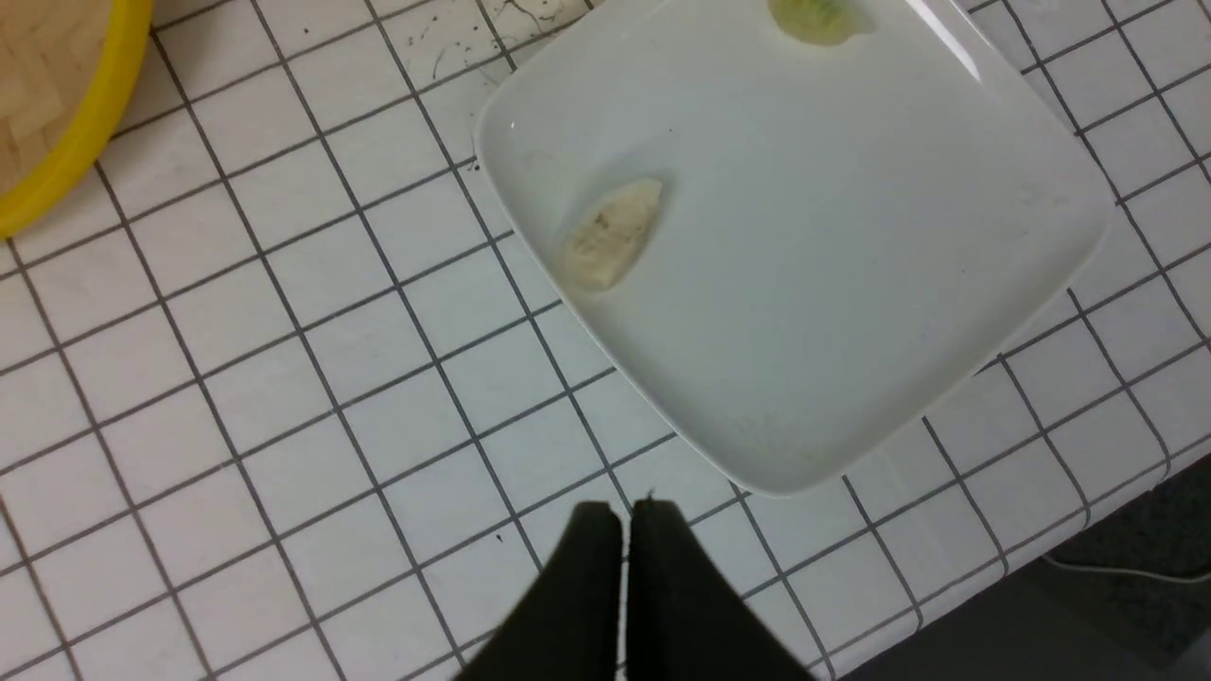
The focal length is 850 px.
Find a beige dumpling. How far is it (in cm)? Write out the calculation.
Location: (607, 239)
Endpoints: (570, 279), (662, 188)
Apparent size = √((662 - 570)² + (279 - 188)²) = 129 px
Real size ≈ 5.7 cm
Distance from the camera = focal length · real size / apparent size = 850 · 5.7 / 129 = 37.6 cm
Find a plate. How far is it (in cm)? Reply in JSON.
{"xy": [885, 209], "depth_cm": 41.0}
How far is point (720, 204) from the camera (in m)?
0.403
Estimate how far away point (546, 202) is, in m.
0.392
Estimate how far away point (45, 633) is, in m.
0.361
